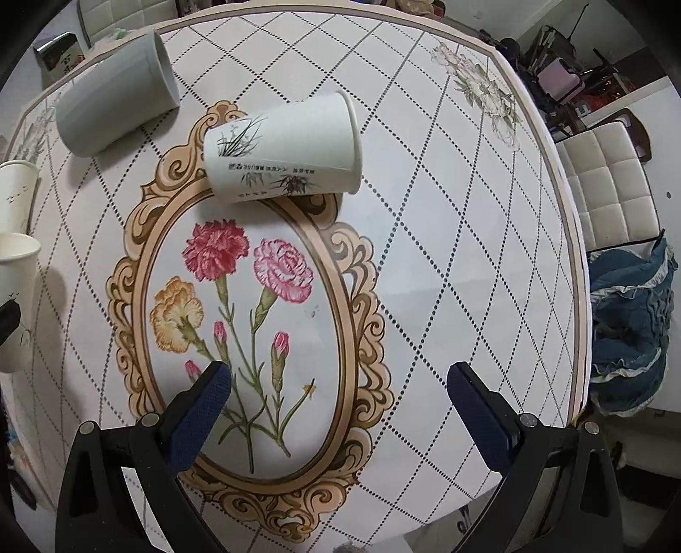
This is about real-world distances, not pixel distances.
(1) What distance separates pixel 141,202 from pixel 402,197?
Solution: About 20.7cm
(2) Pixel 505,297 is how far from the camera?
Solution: About 21.4cm
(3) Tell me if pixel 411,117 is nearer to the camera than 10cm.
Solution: No
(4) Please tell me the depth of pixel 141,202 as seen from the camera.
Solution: About 15.2cm
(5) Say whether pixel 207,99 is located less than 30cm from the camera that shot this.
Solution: Yes
